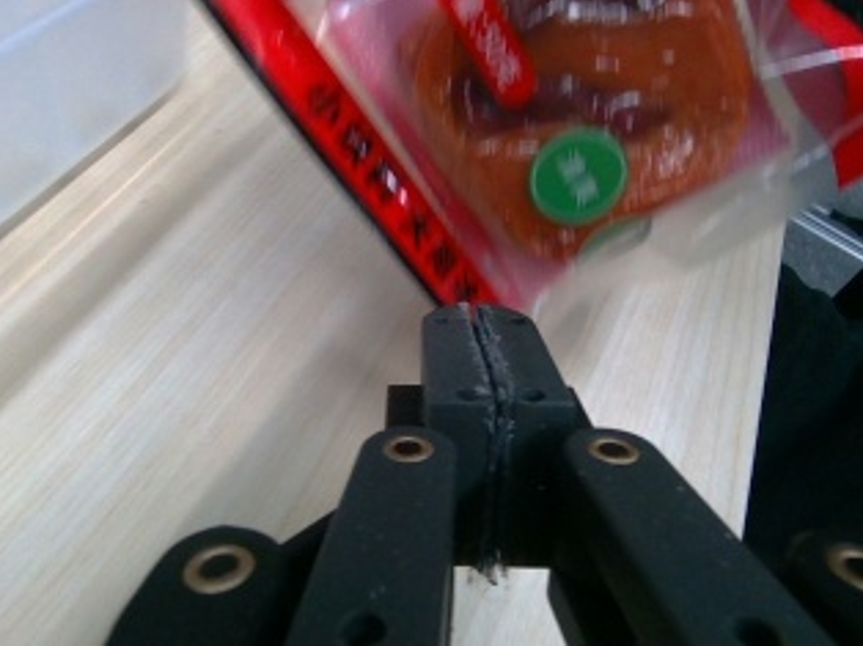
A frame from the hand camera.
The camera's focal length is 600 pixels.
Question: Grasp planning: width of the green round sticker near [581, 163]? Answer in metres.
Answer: ~0.02m

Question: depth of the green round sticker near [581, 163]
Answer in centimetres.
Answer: ~12cm

